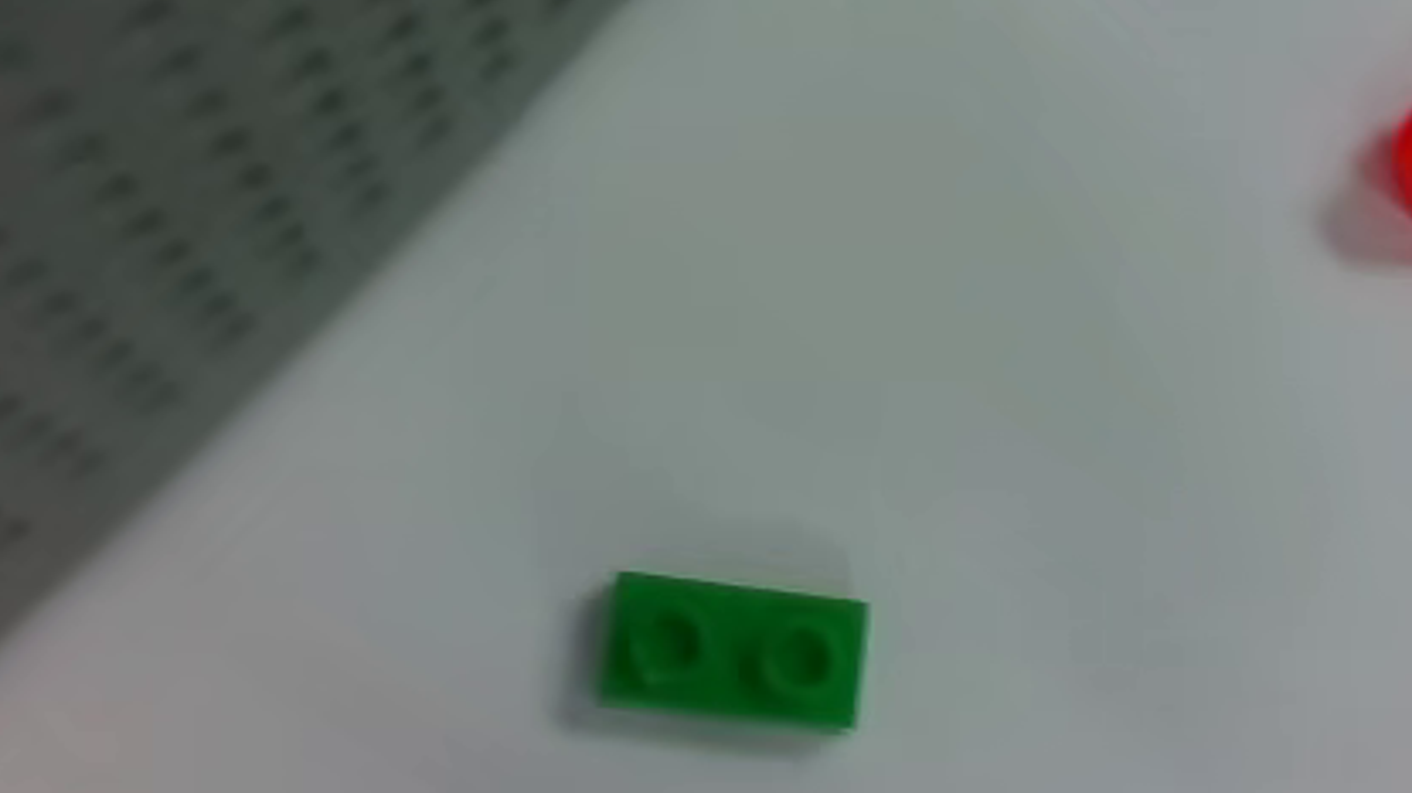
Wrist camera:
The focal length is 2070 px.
the green block located at (695, 648) longest dimension ... 1.2 inches
the green block located at (695, 648) width estimate ... 0.6 inches
